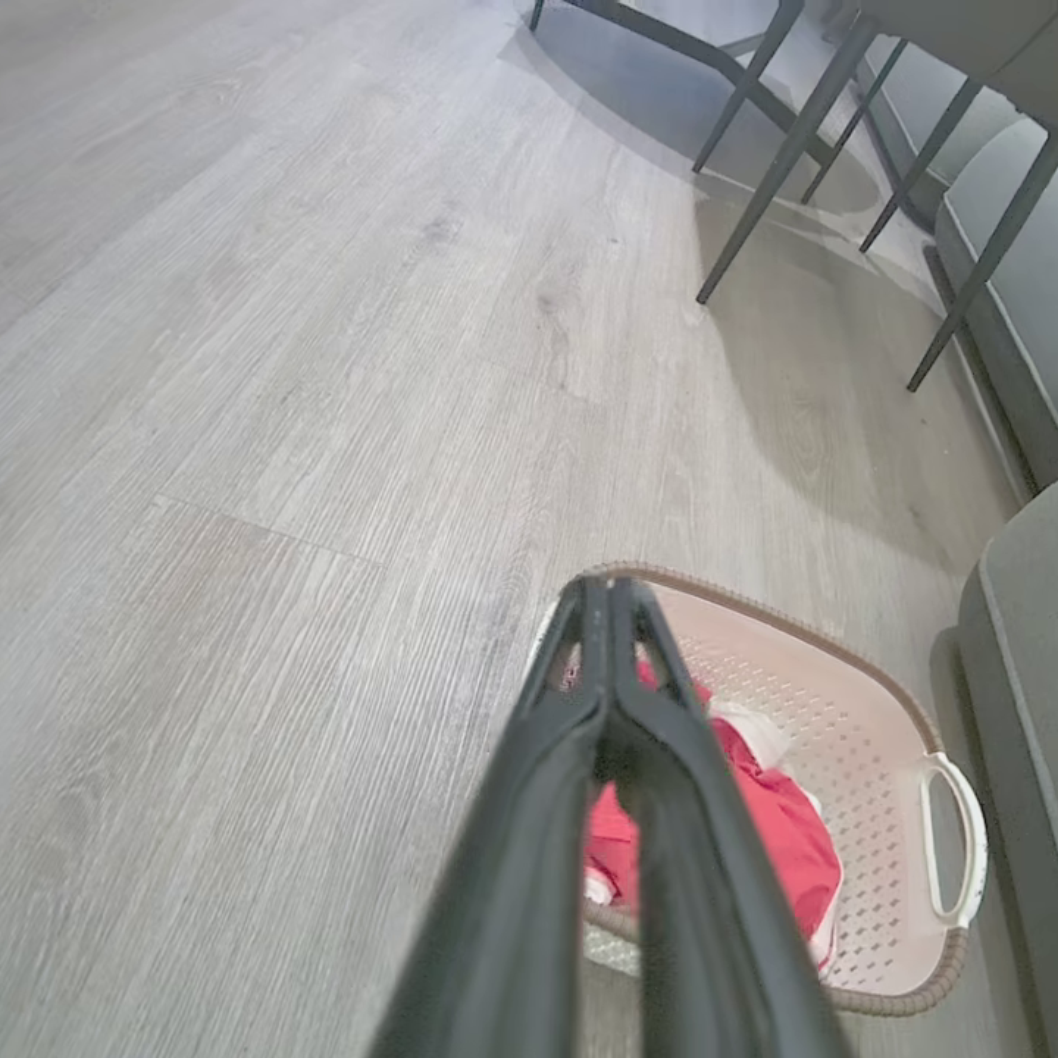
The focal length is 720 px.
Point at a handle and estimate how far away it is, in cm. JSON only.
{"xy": [941, 766], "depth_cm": 47.4}
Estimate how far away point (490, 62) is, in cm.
131.7
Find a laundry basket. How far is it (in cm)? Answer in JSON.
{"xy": [770, 666], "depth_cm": 52.3}
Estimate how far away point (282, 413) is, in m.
0.65
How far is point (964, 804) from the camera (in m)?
0.45
